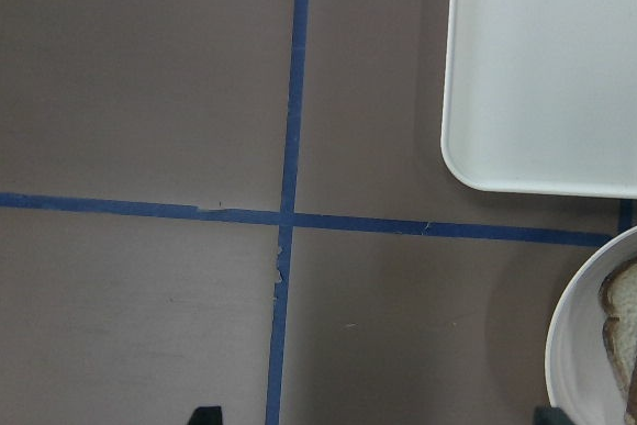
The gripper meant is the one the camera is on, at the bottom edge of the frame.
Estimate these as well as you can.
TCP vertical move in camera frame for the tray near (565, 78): up
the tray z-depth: 0.353 m
